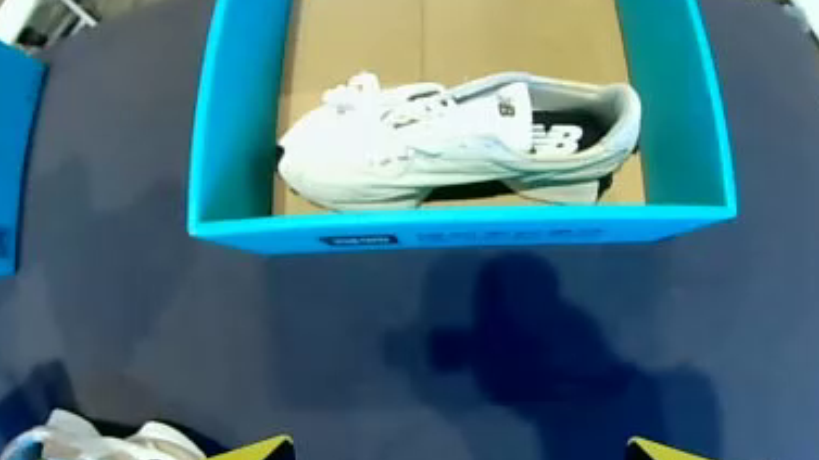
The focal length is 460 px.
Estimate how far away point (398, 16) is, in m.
0.41
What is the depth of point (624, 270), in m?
0.41
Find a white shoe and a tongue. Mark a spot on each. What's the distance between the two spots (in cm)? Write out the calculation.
White shoe: at (376, 148), depth: about 31.9 cm
Tongue: at (502, 113), depth: about 30.4 cm
Gap in the image plane: about 9.3 cm
Depth gap = 31.9 - 30.4 = 1.5 cm
Total distance = sqrt(gap in the image plane^2 + depth gap^2) = sqrt(9.3^2 + 1.5^2) = 9.4 cm
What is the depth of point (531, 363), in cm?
40.5
